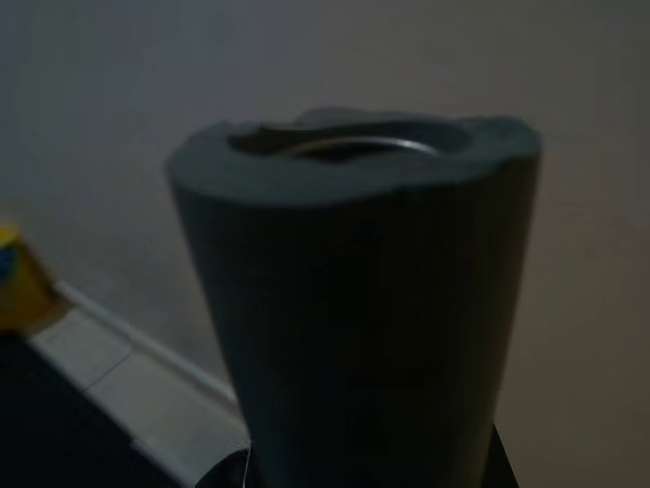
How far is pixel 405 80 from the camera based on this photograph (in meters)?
0.296

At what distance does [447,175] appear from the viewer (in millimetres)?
86

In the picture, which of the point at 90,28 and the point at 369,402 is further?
the point at 90,28

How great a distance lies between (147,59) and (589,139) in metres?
0.426

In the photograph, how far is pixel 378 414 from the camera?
72 millimetres

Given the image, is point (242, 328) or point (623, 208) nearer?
point (242, 328)

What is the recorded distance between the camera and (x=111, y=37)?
1.510 feet

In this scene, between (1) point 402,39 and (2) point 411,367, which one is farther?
(1) point 402,39

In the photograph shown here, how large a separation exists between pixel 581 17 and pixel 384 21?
0.119 metres

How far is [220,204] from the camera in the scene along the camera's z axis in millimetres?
69

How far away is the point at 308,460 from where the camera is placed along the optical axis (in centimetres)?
7.6

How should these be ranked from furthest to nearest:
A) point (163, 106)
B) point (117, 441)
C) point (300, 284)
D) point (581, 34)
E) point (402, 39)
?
point (117, 441)
point (163, 106)
point (402, 39)
point (581, 34)
point (300, 284)

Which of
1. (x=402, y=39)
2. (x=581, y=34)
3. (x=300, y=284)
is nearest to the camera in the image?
(x=300, y=284)

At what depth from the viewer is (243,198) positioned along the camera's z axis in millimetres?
65

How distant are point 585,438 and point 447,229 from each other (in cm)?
41.5

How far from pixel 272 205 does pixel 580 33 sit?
25.3 cm

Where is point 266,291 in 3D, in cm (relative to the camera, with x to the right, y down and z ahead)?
(-0.9, 0.8, 6.8)

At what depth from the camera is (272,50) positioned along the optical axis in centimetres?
35.0

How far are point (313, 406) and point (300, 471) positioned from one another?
1.7 centimetres

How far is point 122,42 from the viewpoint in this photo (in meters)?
0.455

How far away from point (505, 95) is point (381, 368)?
251 millimetres

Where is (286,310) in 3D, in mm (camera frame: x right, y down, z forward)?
(-6, 11, 66)

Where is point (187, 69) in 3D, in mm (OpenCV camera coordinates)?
(-139, -174, 420)
